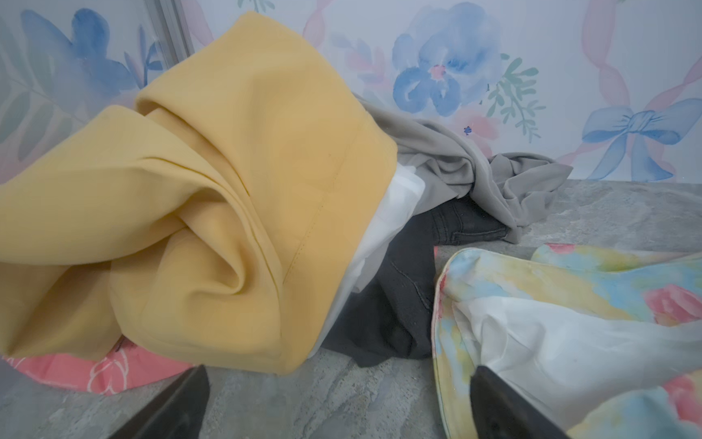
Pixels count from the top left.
Measure how far the spot at pixel (257, 95) and the spot at pixel (28, 211) are from each other. In cm, please. Reply in plain English.
The vector from the spot at pixel (257, 95) to the spot at pixel (28, 211) has a length of 12.8 cm.
Tell me: the spot at pixel (258, 279) or the spot at pixel (535, 35), which is nearer the camera? Reply in plain English.
Depth-wise, of the spot at pixel (258, 279) and the spot at pixel (535, 35), the nearer is the spot at pixel (258, 279).
Is it the spot at pixel (39, 217) or the spot at pixel (422, 69) that's closer to the camera? Reply in plain English.
When the spot at pixel (39, 217) and the spot at pixel (422, 69) are compared by distance to the camera, the closer is the spot at pixel (39, 217).
farther from camera: the spot at pixel (373, 153) or the spot at pixel (28, 211)? Reply in plain English.
Looking at the spot at pixel (373, 153) and the spot at pixel (28, 211), the one further back is the spot at pixel (373, 153).
